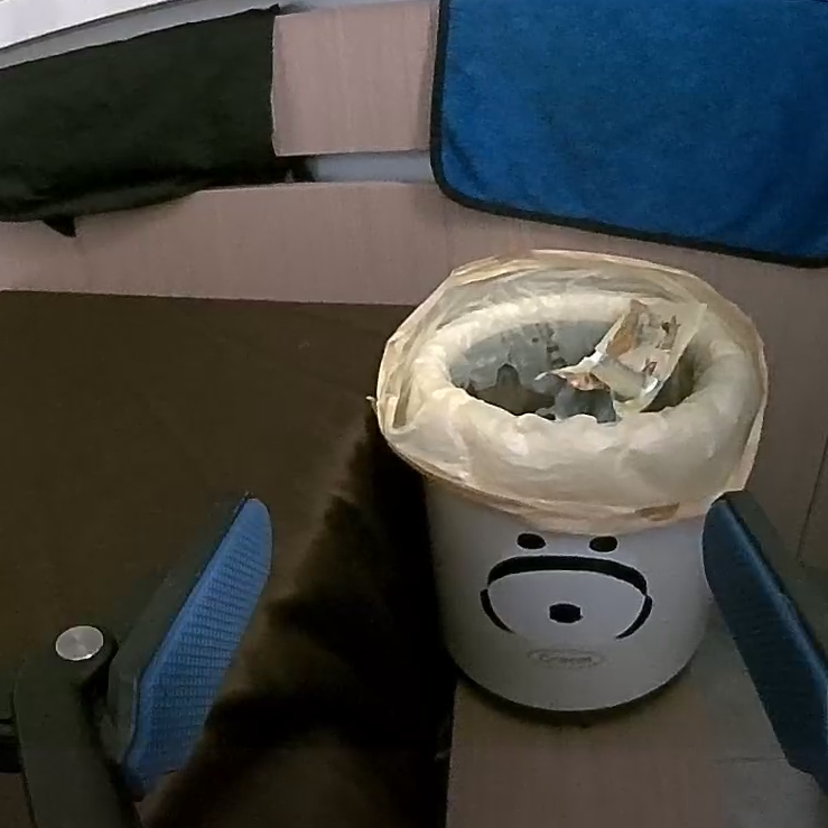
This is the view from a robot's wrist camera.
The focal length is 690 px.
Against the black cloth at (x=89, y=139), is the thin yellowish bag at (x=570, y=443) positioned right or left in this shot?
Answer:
Right.
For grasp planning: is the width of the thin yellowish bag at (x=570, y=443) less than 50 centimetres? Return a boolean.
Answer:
True
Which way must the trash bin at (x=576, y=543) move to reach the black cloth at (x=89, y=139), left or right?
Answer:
Left.
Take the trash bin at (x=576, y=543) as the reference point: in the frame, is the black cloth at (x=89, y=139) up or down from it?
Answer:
Up.
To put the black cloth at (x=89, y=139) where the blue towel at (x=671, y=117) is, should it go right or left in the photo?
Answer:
Right.
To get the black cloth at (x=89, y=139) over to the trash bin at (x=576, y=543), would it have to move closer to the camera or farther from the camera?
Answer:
Closer.
